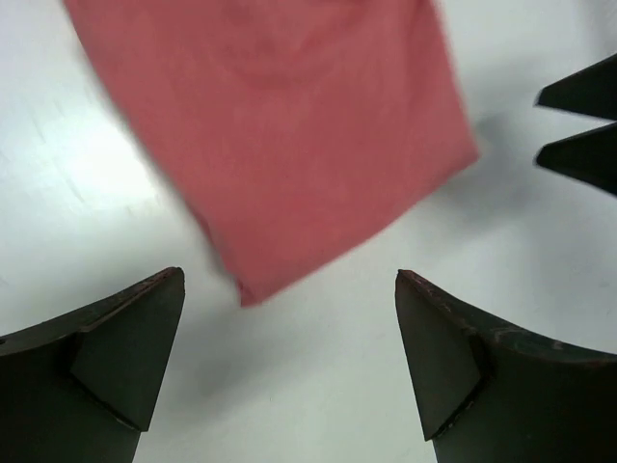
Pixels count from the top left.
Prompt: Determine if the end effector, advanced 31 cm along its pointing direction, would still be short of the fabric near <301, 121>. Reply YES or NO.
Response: NO

